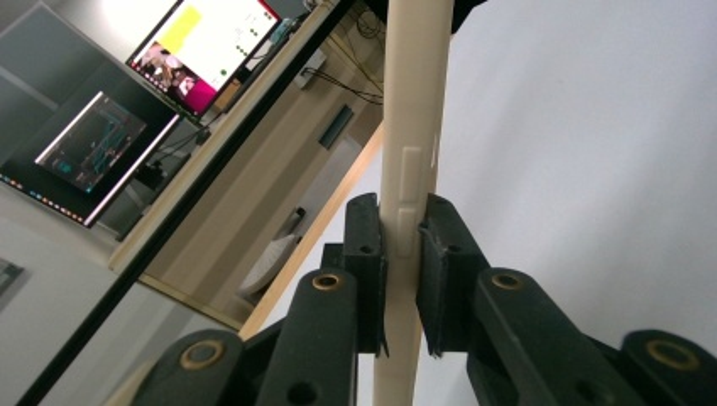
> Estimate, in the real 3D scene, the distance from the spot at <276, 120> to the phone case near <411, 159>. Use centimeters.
142.3 cm.
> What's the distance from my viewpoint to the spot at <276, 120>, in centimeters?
143.2 cm.
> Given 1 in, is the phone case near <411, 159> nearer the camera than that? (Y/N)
N.
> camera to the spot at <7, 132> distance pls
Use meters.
1.527 m.
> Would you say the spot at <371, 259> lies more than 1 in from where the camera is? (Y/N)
Y.
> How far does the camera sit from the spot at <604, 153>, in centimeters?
22.3 cm.
